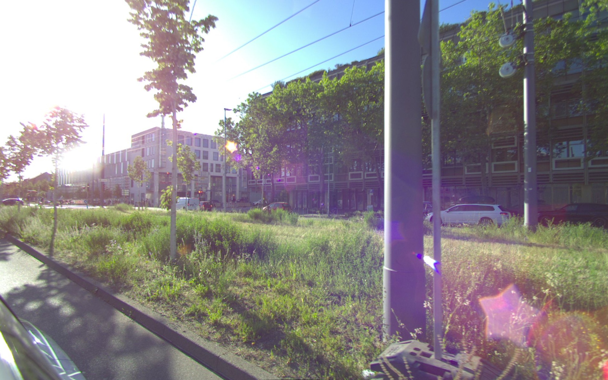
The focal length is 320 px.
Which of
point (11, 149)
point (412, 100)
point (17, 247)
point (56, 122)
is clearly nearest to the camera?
point (412, 100)

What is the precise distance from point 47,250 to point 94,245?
1675 mm

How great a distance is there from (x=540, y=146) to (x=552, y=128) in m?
2.03

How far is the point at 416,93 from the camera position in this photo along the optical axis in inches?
113

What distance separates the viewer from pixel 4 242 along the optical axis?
35.3 ft

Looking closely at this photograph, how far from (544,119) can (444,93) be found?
109 ft

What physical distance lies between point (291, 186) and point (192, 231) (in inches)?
1734

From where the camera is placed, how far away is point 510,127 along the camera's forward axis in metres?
28.1

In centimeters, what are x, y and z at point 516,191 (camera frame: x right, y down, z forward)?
(2226, 23, 3232)

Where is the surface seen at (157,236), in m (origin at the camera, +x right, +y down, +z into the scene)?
(-3.50, 1.15, 7.80)

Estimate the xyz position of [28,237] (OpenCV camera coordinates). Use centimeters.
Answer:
(-929, 160, 1085)

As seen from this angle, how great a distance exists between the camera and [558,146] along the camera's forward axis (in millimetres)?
30215

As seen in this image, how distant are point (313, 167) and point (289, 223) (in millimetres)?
27764

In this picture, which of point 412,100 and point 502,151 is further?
point 502,151

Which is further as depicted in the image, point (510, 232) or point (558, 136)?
point (558, 136)

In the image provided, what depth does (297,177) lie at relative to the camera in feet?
175

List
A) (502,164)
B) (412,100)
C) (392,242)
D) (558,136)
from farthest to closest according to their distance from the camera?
(502,164) → (558,136) → (392,242) → (412,100)

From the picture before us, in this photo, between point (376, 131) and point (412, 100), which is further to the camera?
point (376, 131)

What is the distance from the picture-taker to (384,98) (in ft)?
9.85

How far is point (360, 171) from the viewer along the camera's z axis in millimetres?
44546

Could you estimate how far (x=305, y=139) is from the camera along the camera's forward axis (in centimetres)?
3750

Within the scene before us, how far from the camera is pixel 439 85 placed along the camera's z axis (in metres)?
2.20

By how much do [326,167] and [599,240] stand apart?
1410 inches
